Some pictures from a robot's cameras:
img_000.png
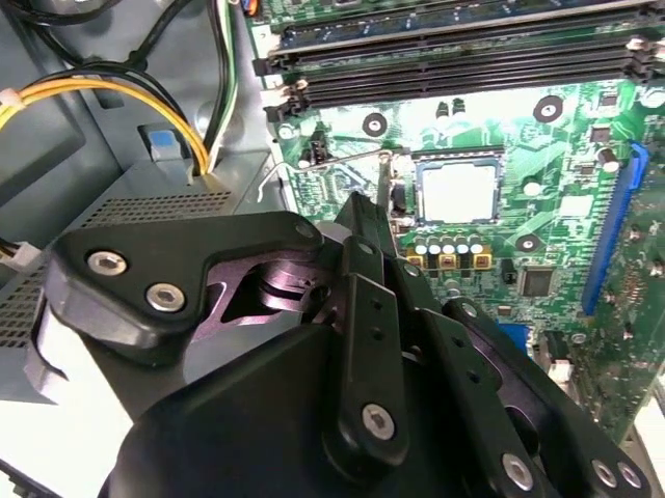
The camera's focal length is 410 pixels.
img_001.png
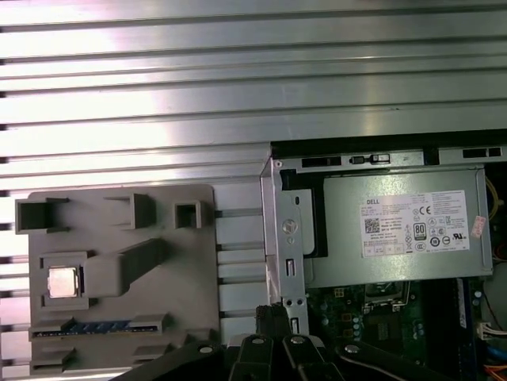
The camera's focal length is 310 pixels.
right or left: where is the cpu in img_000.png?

right

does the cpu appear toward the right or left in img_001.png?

left

